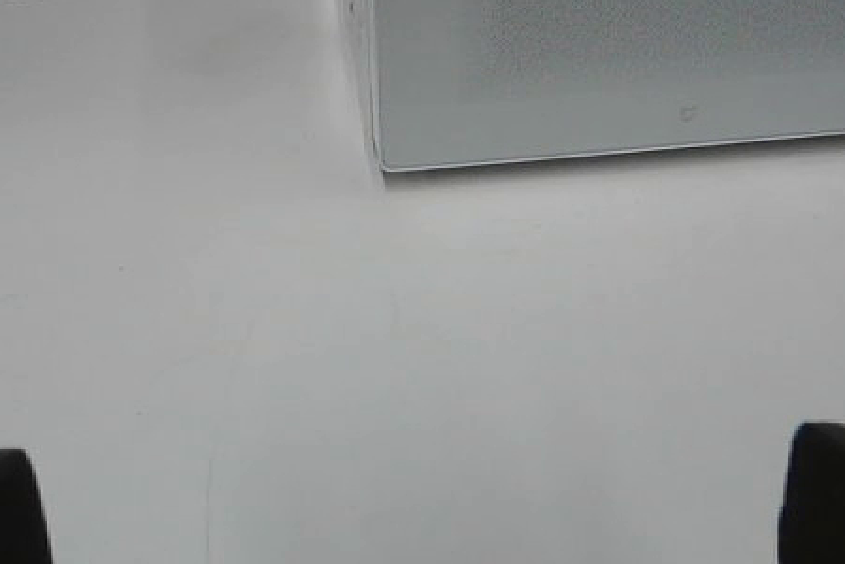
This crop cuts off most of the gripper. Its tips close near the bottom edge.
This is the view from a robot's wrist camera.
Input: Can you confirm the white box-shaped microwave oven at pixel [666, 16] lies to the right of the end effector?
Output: Yep.
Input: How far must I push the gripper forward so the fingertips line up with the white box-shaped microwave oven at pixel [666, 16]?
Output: 40.1 centimetres.
